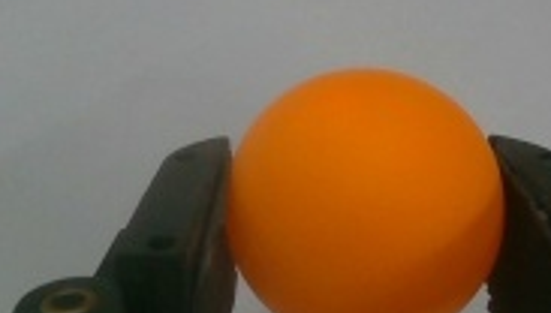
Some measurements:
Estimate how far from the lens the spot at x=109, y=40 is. 191 mm
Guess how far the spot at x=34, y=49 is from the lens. 184 mm
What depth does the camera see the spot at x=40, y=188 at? 166 mm
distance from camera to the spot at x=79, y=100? 180 mm
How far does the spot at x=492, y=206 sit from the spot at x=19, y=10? 158 mm
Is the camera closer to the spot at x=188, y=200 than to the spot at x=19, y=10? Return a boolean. true
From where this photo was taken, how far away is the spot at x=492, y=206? 75 mm
